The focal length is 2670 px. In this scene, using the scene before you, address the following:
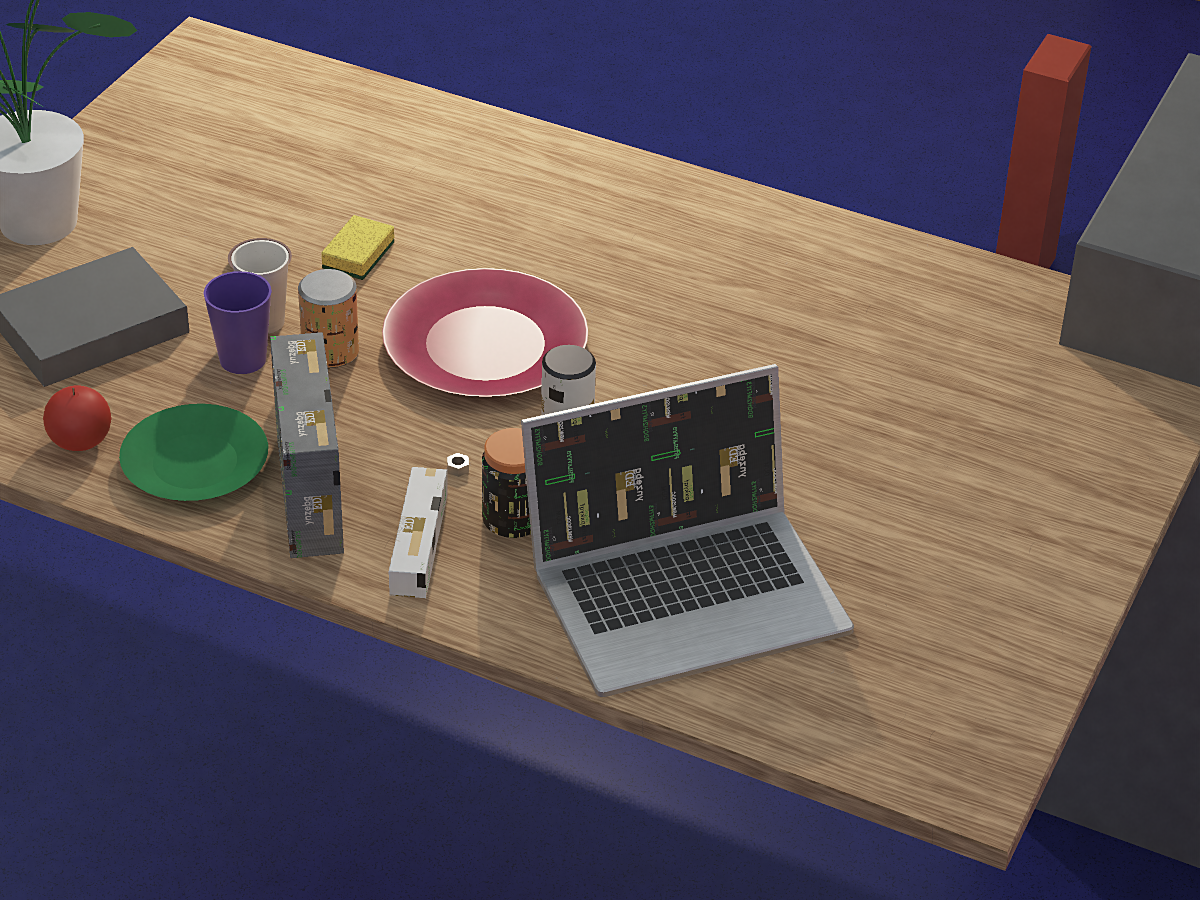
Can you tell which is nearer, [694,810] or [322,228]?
[322,228]

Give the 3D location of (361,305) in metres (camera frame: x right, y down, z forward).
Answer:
(-0.316, -0.192, 3.535)

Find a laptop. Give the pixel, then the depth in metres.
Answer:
(672,533), 3.188 metres

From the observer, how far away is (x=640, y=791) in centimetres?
406.6

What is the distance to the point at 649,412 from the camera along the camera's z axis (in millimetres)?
3108

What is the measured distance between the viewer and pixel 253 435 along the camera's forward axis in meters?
3.307

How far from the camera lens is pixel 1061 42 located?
4.799 m

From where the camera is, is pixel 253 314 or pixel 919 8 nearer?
pixel 253 314

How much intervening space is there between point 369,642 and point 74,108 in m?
1.663

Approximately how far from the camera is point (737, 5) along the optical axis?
5781 millimetres

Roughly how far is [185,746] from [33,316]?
3.060ft

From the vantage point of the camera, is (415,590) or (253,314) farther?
(253,314)

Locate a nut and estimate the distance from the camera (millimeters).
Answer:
(458, 464), 3299 millimeters

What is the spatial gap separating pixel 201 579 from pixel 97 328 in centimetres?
104.6

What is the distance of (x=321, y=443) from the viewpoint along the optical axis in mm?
3071

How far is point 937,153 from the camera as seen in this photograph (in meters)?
5.374

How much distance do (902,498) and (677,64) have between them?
2492 millimetres

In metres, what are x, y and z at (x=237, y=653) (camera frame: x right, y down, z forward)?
(-0.580, 0.326, 4.266)

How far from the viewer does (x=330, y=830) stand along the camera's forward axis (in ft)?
13.096
